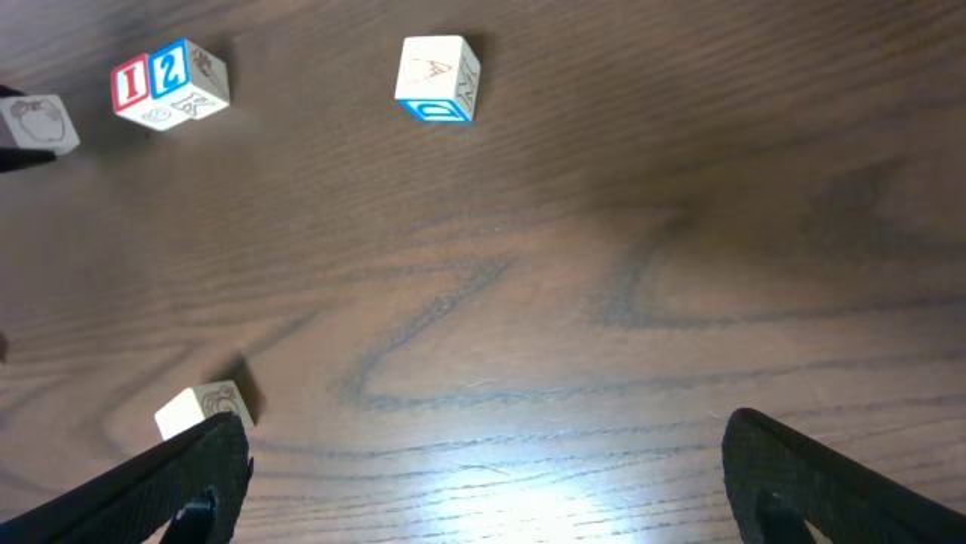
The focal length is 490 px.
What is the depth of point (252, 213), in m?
0.286
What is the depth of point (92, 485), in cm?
6.5
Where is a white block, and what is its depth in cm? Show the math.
Location: (438, 82)
Opposite edges: (435, 122), (440, 36)
Apparent span = sqrt((440 - 435)^2 + (122 - 36)^2) = 86 px
Actual span: about 3.9 cm
Distance = focal length * actual span / apparent span = 490 * 3.9 / 86 = 22.2 cm
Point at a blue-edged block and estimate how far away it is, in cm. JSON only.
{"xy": [433, 111], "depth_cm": 23.7}
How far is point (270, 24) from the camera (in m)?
0.294
